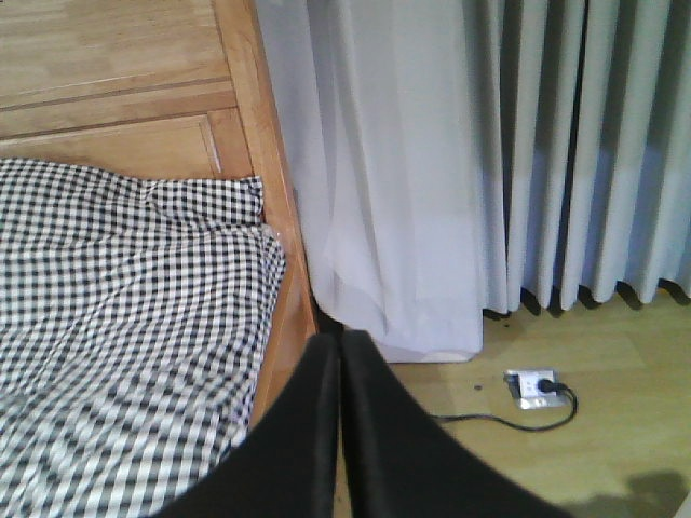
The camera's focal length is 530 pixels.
Q1. Does the surface at x=333, y=404 appear closer to the camera than the surface at x=127, y=106 in this picture? (yes/no)
A1. yes

Q2. dist the surface at x=388, y=339 to the surface at x=333, y=404?
A2. About 123.8 centimetres, straight-line.

Q3. Estimate depth: the surface at x=266, y=78.
A3. Its depth is about 103.7 centimetres.

Q4. Does the gap between the lens and the surface at x=263, y=63 exceed 130 centimetres? (yes/no)
A4. no

Q5. what depth is the surface at x=254, y=73 at
A5. The camera is 101.0 centimetres from the surface at x=254, y=73.

Q6. Find the depth of the surface at x=63, y=459.
A6. Somewhere near 58.1 centimetres.

